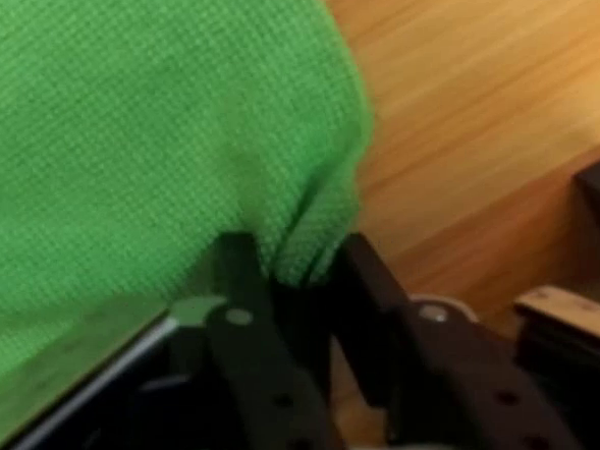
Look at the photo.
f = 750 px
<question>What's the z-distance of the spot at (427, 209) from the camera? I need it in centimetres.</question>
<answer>Approximately 17.8 centimetres</answer>
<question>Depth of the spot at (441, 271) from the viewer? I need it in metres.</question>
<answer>Approximately 0.184 metres</answer>
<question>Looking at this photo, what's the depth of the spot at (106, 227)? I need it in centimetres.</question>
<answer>Approximately 16.3 centimetres</answer>
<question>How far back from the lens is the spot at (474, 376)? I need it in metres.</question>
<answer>Approximately 0.108 metres</answer>
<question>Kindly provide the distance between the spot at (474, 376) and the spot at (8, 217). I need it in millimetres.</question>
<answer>Approximately 104 millimetres</answer>
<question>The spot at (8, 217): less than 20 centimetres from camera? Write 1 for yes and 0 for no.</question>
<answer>1</answer>
